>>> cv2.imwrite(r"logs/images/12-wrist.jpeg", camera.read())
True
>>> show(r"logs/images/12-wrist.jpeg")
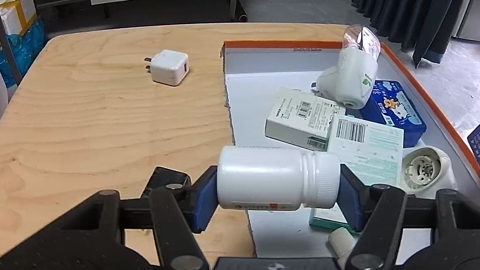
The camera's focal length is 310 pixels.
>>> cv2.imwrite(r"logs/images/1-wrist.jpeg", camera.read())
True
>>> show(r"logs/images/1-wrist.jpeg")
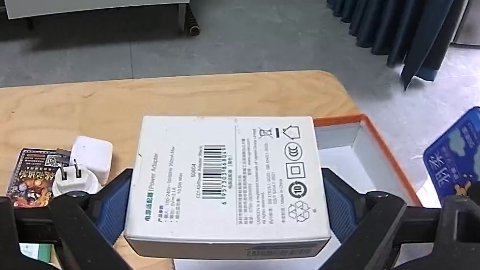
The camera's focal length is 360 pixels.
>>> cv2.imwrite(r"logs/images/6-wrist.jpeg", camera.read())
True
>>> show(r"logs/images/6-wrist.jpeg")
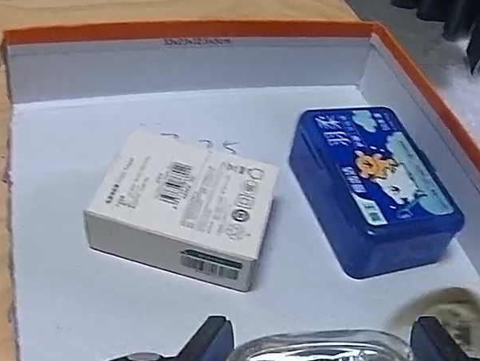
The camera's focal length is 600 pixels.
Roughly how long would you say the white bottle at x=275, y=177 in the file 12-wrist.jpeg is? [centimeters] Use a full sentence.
In the real world, the longest dimension of the white bottle at x=275, y=177 in the file 12-wrist.jpeg is about 5.4 cm.
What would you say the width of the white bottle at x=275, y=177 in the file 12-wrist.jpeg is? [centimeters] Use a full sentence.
In reality, the white bottle at x=275, y=177 in the file 12-wrist.jpeg is 2.9 cm wide.
